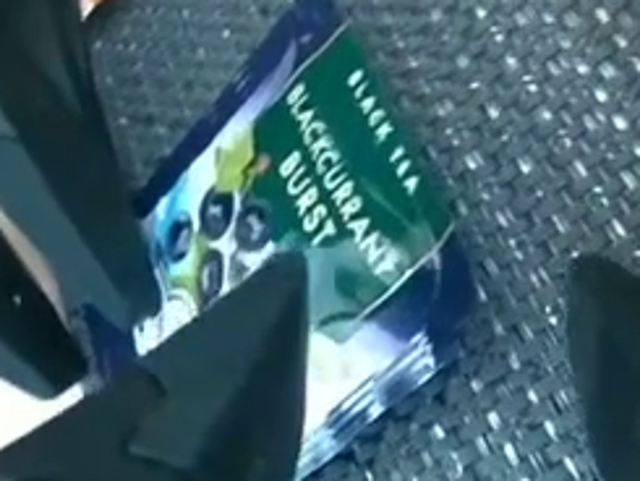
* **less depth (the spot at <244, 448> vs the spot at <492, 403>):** spot at <244, 448>
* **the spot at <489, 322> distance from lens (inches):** 4.8
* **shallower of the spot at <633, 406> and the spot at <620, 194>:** spot at <633, 406>
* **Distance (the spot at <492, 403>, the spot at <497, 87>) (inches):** 1.9
